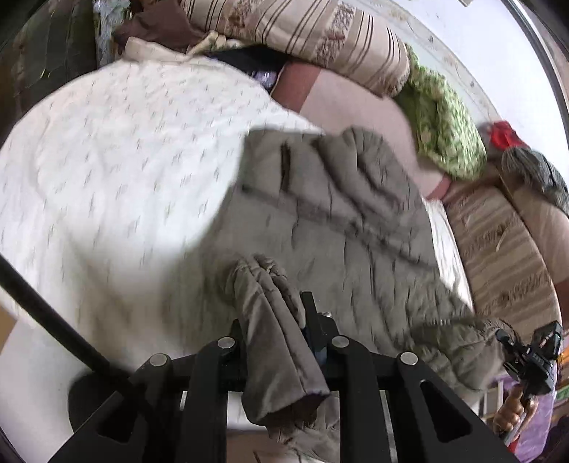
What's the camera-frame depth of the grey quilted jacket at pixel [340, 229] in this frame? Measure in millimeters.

Around 348 mm.

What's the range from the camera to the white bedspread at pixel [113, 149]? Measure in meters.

Roughly 0.274 m from the viewpoint.

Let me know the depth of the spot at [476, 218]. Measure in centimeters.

About 68.0 cm from the camera.

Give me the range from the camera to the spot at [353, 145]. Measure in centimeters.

Approximately 38.3 cm.

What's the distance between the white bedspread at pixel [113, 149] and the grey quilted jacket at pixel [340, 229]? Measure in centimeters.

About 39.9 cm.

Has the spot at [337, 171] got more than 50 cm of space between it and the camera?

nope

